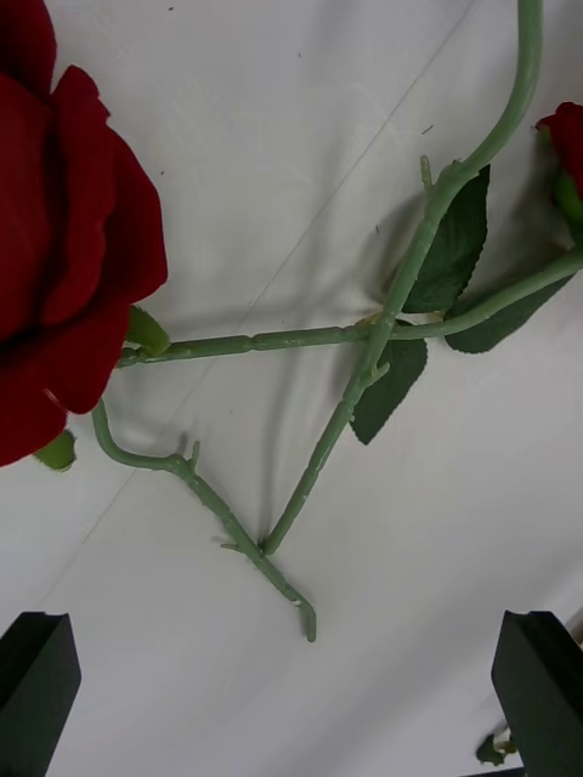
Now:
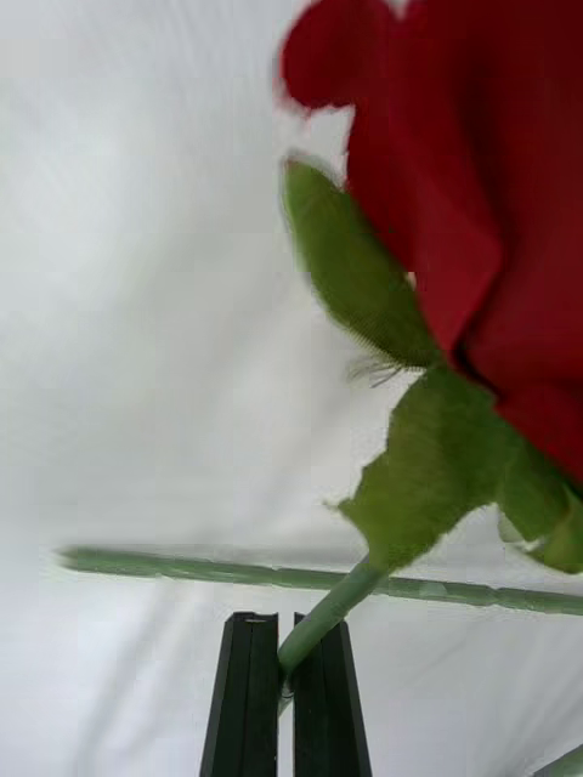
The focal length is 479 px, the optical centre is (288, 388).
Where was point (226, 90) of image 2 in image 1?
out of view
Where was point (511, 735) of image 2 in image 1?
[255, 494]
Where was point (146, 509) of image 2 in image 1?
out of view
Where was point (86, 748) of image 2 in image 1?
out of view
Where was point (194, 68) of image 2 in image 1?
out of view
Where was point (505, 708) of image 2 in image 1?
[242, 470]
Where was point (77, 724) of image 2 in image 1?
out of view
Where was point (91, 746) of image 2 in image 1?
out of view
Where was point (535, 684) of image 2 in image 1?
[262, 440]
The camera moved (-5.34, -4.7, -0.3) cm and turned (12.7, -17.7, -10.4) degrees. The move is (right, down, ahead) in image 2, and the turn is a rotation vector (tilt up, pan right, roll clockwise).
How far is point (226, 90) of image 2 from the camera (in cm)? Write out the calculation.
In image 1: out of view, so can't triangulate
Depth ~ 11.1 cm
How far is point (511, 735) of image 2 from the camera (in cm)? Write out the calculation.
In image 1: (255, 494)
Lens distortion: small
With the camera's turn undone = (255, 494) rotated by (-12.7, 17.7, 10.4) degrees = (377, 623)
Shift in x = 377 - 511 = -134 px
Pixels from centre = 377 - 288 = 89 px
Depth = (focal length * move right - pixels from centre * move ahead) / shift = (479 * (-5.34) - 89 * (-0.3)) / (-134) = (-2557.86 - (-26.7)) / (-134) = -2531.16 / (-134) = 18.9 cm
